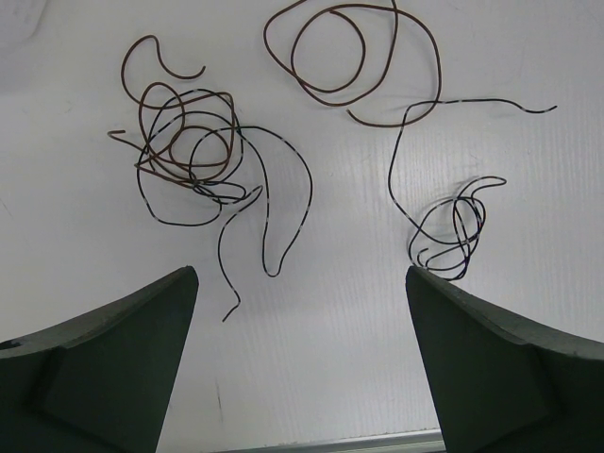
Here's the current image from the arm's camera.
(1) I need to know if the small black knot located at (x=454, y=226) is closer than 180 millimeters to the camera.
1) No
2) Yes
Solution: 1) No
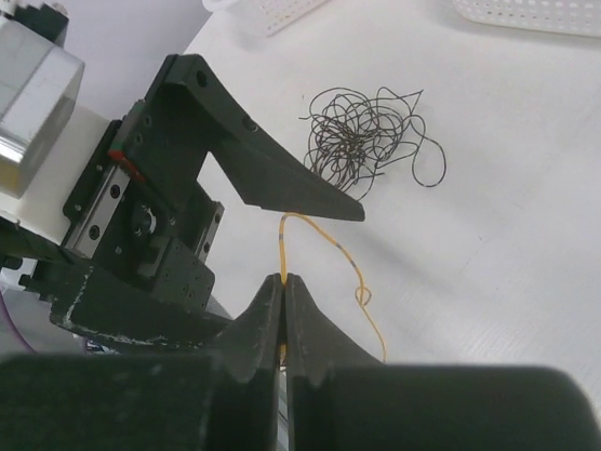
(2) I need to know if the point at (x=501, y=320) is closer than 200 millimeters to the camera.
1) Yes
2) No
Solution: 2) No
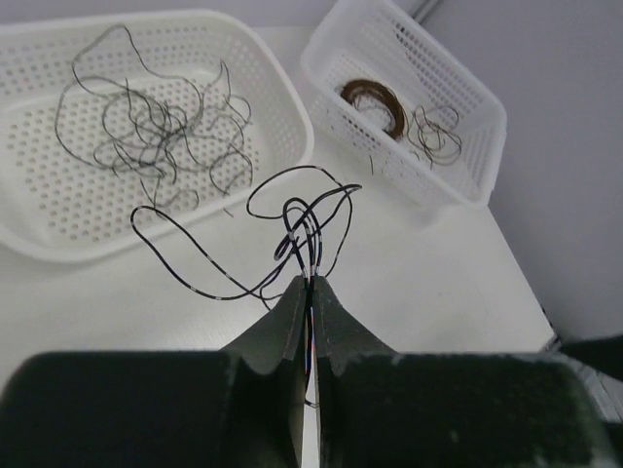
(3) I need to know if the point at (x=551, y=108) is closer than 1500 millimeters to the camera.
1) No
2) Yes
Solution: 2) Yes
